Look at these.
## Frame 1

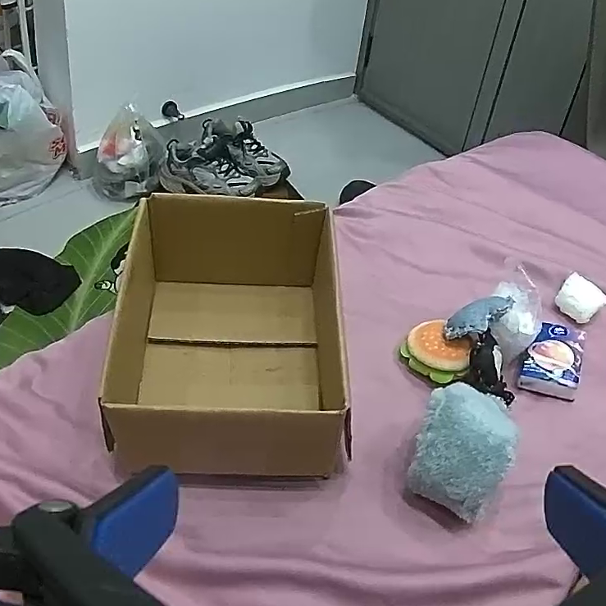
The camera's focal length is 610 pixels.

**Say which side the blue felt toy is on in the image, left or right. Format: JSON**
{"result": "right"}

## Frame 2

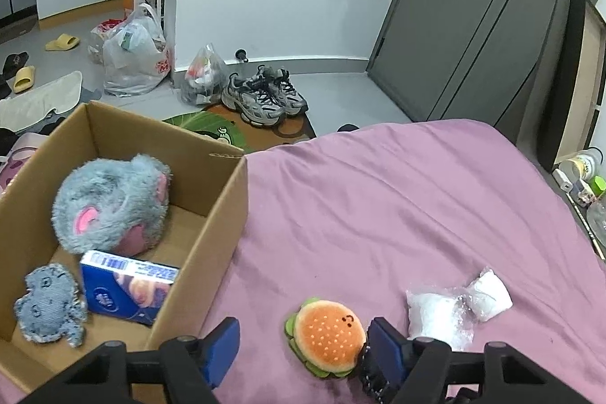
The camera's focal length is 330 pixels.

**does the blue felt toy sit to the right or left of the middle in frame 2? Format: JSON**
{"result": "left"}

